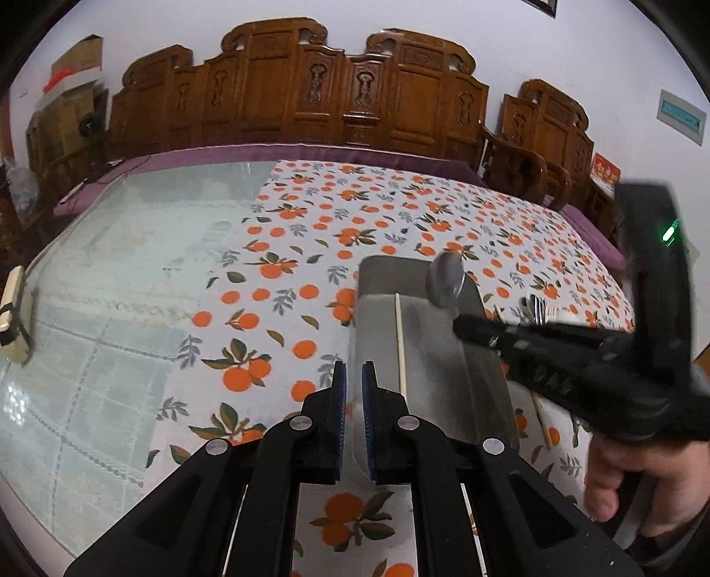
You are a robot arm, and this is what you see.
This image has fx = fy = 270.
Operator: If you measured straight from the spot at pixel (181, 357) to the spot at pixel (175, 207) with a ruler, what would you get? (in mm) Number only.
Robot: 352
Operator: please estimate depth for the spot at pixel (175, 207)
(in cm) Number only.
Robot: 41.6
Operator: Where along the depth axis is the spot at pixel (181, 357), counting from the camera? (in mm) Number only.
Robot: 220
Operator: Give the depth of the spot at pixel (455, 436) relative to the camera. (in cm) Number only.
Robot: 20.3
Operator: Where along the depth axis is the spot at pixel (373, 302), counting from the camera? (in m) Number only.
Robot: 0.295
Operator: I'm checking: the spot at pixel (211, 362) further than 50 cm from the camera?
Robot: No
